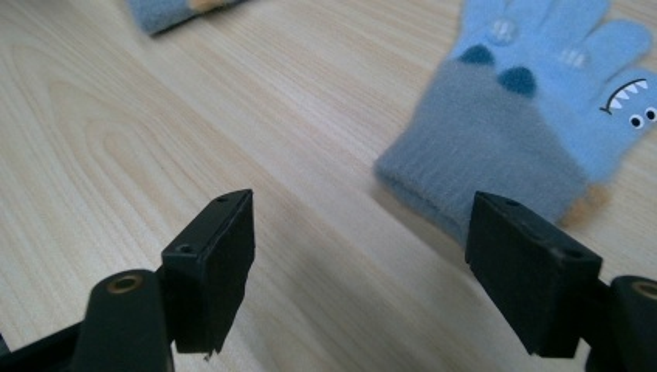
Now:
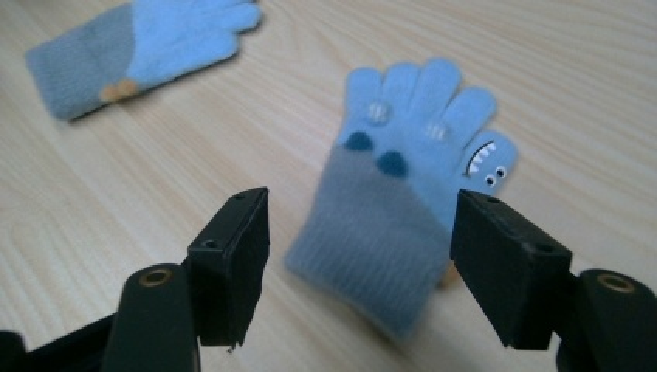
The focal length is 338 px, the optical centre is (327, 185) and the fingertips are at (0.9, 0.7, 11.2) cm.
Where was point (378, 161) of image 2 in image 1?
[499, 78]
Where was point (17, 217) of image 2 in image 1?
[108, 128]
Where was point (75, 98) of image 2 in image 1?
[163, 5]
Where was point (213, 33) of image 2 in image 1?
out of view
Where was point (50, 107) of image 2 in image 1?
[137, 15]
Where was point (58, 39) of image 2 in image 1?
out of view
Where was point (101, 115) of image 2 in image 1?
[185, 29]
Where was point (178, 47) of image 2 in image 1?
out of view
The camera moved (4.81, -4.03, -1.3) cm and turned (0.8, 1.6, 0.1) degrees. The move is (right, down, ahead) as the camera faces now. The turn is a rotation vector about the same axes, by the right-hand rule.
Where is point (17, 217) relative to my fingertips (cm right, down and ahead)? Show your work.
Same point in image 1: (108, 128)
Lens distortion: small
With the camera's turn undone = (108, 128) rotated by (-0.8, -1.6, -0.1) degrees = (95, 132)
Disparity in y = 132 − 217 = -85 px
Pixels from centre = 132 − 185 = -53 px
Depth = (focal length × move down − pixels from centre × move ahead) ÷ disparity = (338 × (-4.03) − (-53) × (-1.3)) ÷ (-85) = (-1362.14 − 68.9) ÷ (-85) = -1431.04 ÷ (-85) = 16.8 cm
Right of the camera ≈ -15.6 cm
Down from the camera ≈ 1.6 cm
From the fingertips = (right, down, depth) − fingertips = (-15.6, 1.6, 16.8) − (0.9, 0.7, 11.2) = (-16.5, 0.9, 5.6) cm
Would the fingertips close on that exact spot? no
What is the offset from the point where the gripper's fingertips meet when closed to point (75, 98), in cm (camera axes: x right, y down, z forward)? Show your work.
Same point in image 1: (163, 5)
Lens distortion: small
With the camera's turn undone = (163, 5) rotated by (-0.8, -1.6, -0.1) degrees = (152, 9)
Disparity in y = 9 − 98 = -89 px
Pixels from centre = 9 − 185 = -176 px
Depth = (focal length × move down − pixels from centre × move ahead) ÷ disparity = (338 × (-4.03) − (-176) × (-1.3)) ÷ (-89) = (-1362.14 − 228.8) ÷ (-89) = -1590.94 ÷ (-89) = 17.9 cm
Right of the camera ≈ -13.5 cm
Down from the camera ≈ -4.7 cm
From the fingertips = (right, down, depth) − fingertips = (-13.5, -4.7, 17.9) − (0.9, 0.7, 11.2) = (-14.4, -5.4, 6.7) cm
Would the fingertips close on that exact spot? no
